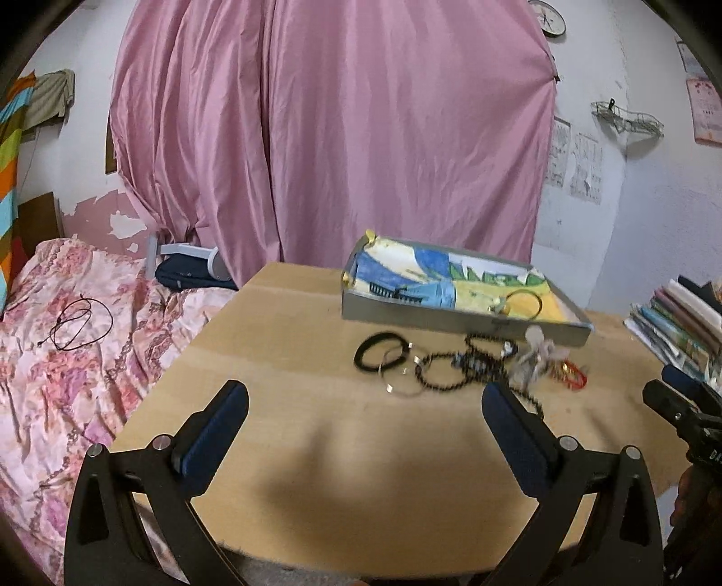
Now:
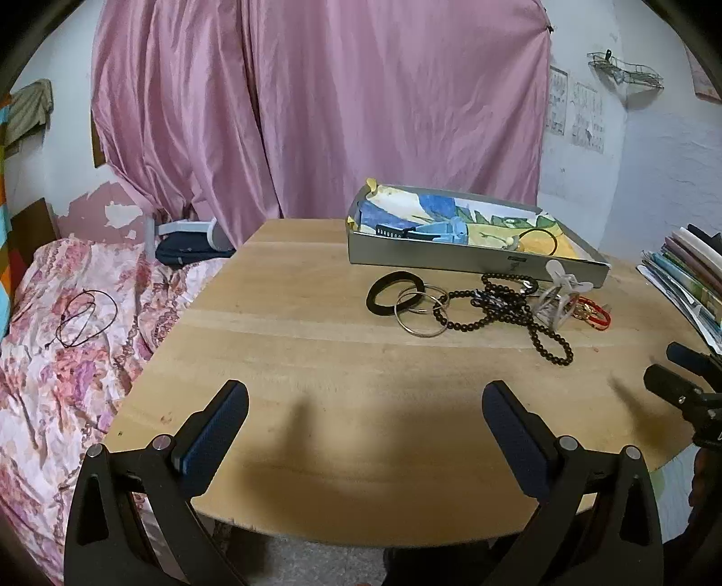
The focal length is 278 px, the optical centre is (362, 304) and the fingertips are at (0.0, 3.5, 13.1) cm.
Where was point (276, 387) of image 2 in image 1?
[265, 432]
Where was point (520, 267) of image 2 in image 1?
[502, 329]
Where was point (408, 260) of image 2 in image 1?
[397, 320]
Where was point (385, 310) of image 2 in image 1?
[371, 369]
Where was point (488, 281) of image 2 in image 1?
[471, 342]
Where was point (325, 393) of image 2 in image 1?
[310, 442]
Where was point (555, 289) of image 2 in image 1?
[533, 354]
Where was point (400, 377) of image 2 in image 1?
[380, 432]
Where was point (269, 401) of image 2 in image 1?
[259, 444]
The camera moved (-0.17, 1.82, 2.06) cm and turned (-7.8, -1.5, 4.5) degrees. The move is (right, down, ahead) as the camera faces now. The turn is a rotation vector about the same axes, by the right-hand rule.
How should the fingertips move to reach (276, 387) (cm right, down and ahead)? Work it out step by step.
Same point in image 1: (265, 432)
Lens distortion: too large to triangulate
Depth ≈ 16.5 cm
Right of the camera ≈ -5.5 cm
Down from the camera ≈ 5.3 cm
Offset = (right, down, depth) − fingertips = (-5.5, 5.3, 16.5) − (0.0, 3.5, 13.1) = (-5.5, 1.8, 3.4) cm
Is that point where the fingertips would close? no
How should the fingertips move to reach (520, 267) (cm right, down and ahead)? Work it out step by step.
Same point in image 1: (502, 329)
Lens distortion: too large to triangulate
Depth ≈ 27.1 cm
Right of the camera ≈ 17.5 cm
Down from the camera ≈ -4.1 cm
Offset = (right, down, depth) − fingertips = (17.5, -4.1, 27.1) − (0.0, 3.5, 13.1) = (17.5, -7.6, 14.0) cm
Is that point where the fingertips would close? no
